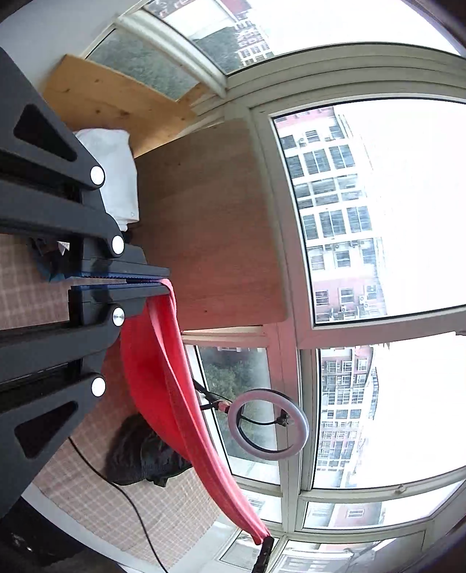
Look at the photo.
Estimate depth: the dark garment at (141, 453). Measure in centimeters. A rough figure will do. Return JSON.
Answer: {"value_cm": 50}
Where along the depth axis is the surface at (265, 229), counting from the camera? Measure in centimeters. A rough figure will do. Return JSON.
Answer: {"value_cm": 55}
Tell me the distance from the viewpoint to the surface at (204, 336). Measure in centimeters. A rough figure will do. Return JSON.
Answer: {"value_cm": 75}
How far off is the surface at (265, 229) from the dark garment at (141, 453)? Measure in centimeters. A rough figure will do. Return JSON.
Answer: {"value_cm": 74}
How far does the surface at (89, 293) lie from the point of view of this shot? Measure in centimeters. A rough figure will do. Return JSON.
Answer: {"value_cm": 7}
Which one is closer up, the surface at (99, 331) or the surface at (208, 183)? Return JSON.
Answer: {"value": "surface at (99, 331)"}
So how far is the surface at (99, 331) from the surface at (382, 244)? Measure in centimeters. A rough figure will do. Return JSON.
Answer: {"value_cm": 61}
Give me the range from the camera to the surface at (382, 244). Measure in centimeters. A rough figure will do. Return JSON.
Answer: {"value_cm": 48}
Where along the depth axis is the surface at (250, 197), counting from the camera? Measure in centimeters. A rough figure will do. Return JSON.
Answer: {"value_cm": 54}
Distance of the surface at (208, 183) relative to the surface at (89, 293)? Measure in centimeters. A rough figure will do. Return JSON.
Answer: {"value_cm": 57}
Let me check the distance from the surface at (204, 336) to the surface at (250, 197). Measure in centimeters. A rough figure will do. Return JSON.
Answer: {"value_cm": 47}
